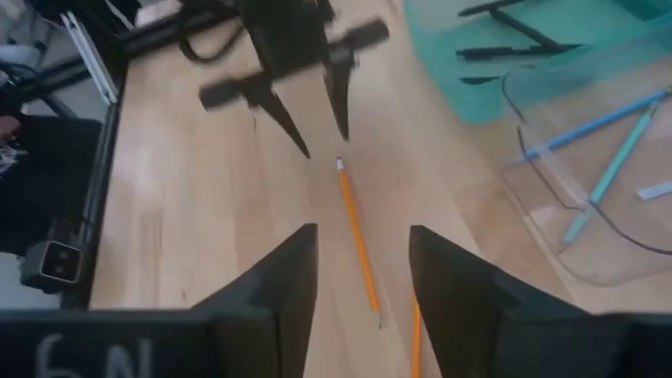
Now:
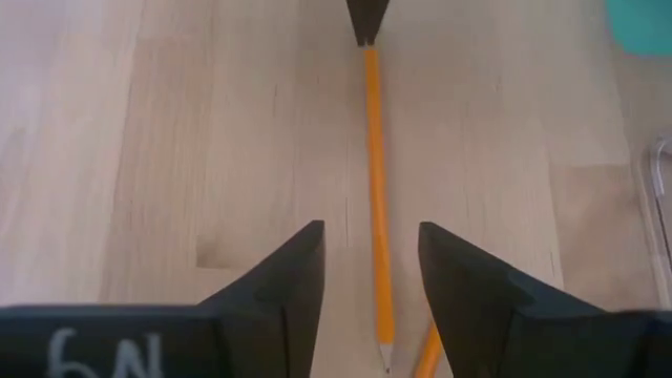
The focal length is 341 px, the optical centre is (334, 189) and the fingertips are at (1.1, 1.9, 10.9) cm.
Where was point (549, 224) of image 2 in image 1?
[460, 221]
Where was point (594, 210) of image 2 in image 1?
[482, 206]
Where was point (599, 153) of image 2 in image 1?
[475, 177]
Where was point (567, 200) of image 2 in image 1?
[466, 206]
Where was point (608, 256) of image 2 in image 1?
[498, 227]
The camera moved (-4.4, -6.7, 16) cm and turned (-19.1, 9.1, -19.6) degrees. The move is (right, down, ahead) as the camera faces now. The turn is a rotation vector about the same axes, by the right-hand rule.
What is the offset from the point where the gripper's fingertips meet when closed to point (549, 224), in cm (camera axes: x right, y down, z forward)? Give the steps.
Match in image 1: (460, 221)
Lens distortion: small
Corrected for the turn = (460, 221) rotated by (19.1, -9.1, 19.6) degrees = (404, 139)
Disparity in x = 404 − 549 = -145 px
Pixels from centre = 404 − 334 = 70 px
Depth = (focal length × move right − pixels from centre × move ahead) / disparity = (341 × (-4.4) − 70 × 16) / (-145) = (-1500.4 − 1120) / (-145) = -2620.4 / (-145) = 18.1 cm
Right of the camera ≈ 11.6 cm
Down from the camera ≈ 1.9 cm
Offset = (right, down, depth) − fingertips = (11.6, 1.9, 18.1) − (1.1, 1.9, 10.9) = (10.5, 0.0, 7.2) cm
Is that point where the fingertips would close? no
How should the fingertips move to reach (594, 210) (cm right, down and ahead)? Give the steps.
Match in image 1: (482, 206)
Lens distortion: small
Corrected for the turn = (482, 206) rotated by (19.1, -9.1, 19.6) degrees = (429, 133)
Disparity in x = 429 − 594 = -165 px
Pixels from centre = 429 − 334 = 95 px
Depth = (focal length × move right − pixels from centre × move ahead) / disparity = (341 × (-4.4) − 95 × 16) / (-165) = (-1500.4 − 1520) / (-165) = -3020.4 / (-165) = 18.3 cm
Right of the camera ≈ 14.2 cm
Down from the camera ≈ 1.1 cm
Offset = (right, down, depth) − fingertips = (14.2, 1.1, 18.3) − (1.1, 1.9, 10.9) = (13.1, -0.8, 7.4) cm
Is that point where the fingertips would close? no
